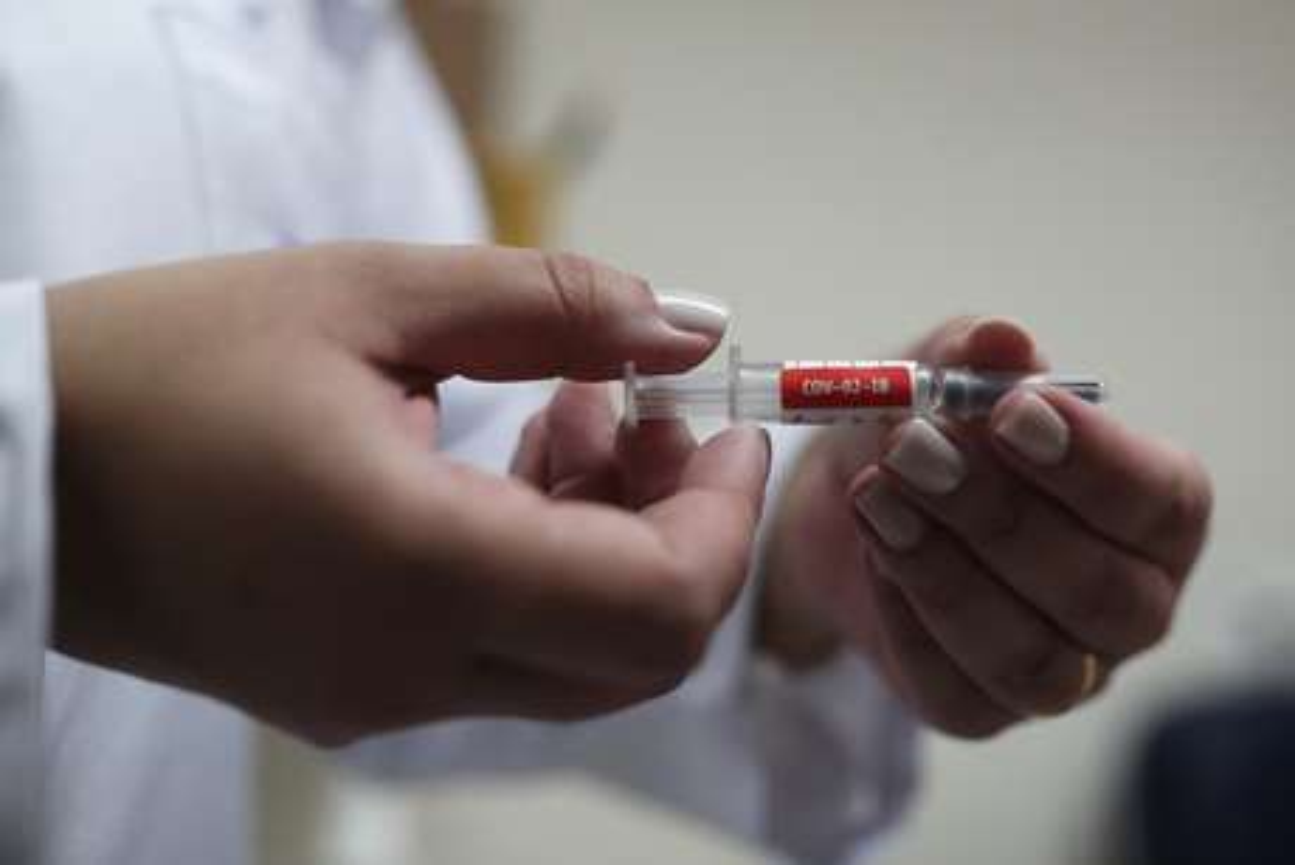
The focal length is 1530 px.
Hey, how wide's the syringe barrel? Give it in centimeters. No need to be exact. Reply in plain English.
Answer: Probably around 1 centimetre.
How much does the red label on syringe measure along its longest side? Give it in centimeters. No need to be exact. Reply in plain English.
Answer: I'd guess 2 centimetres.
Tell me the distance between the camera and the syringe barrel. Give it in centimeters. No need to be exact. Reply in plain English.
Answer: It's 26 centimetres away.
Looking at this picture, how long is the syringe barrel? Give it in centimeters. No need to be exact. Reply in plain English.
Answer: That's around 8 centimetres.
